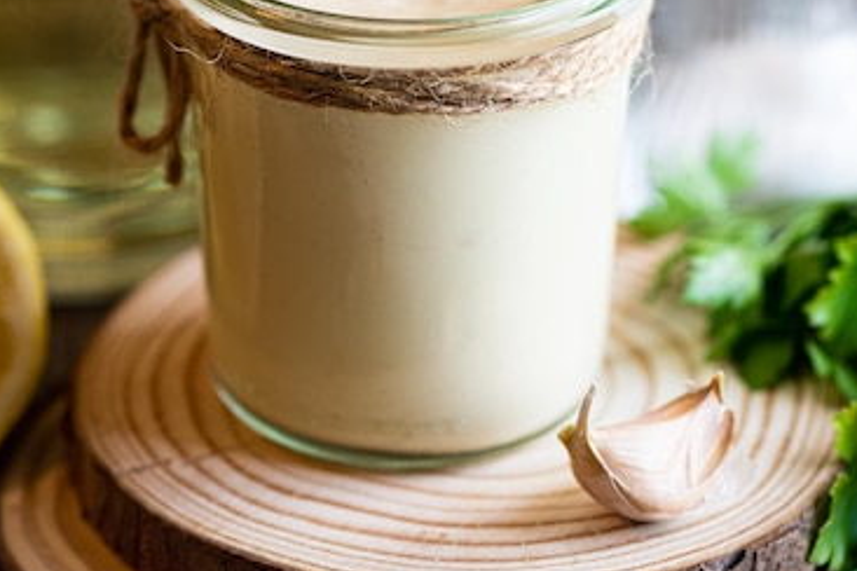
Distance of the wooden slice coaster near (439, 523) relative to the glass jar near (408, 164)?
About 5.3 cm.

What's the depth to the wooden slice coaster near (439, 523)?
About 46.7 cm.

